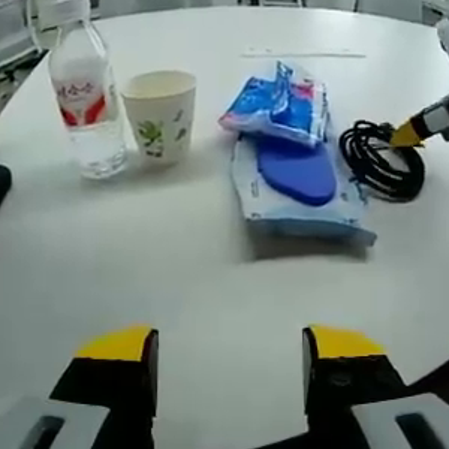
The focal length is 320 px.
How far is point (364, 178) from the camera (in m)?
0.286
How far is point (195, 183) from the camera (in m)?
0.295
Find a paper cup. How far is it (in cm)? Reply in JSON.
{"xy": [159, 114], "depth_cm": 26.6}
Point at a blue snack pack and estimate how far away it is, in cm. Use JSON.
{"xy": [276, 105], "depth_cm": 31.8}
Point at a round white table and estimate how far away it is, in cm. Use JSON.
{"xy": [192, 270], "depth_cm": 22.5}
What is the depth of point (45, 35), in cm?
375.6
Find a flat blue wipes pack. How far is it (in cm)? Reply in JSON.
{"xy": [294, 177], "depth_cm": 28.4}
